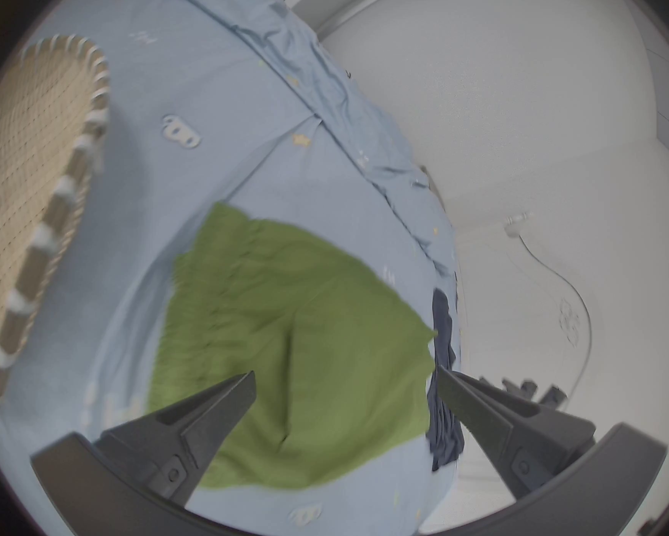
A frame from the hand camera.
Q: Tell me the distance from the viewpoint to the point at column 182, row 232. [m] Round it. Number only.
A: 0.14
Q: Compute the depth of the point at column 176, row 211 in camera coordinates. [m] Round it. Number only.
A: 0.14
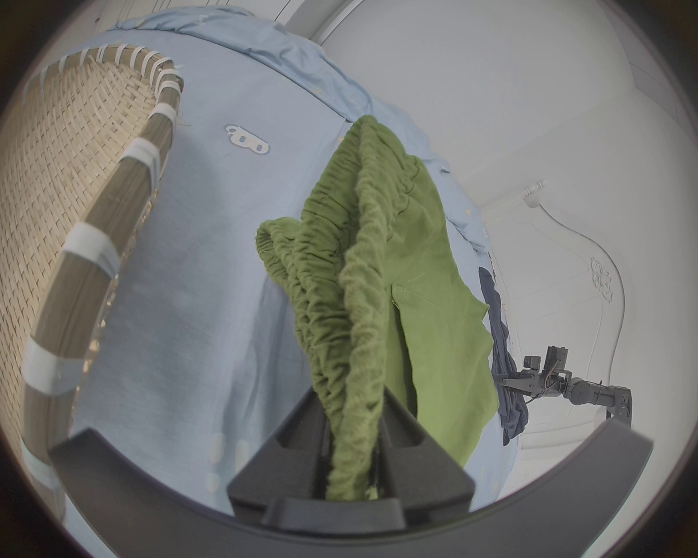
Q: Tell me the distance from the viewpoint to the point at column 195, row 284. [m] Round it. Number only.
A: 0.09
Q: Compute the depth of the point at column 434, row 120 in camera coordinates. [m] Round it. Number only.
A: 1.02
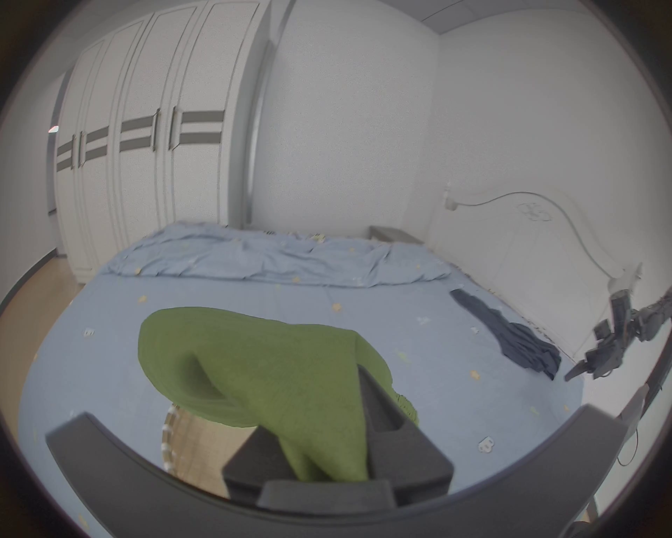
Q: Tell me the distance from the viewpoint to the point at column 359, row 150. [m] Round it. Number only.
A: 1.43
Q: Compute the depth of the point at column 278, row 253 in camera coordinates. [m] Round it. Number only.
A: 0.68
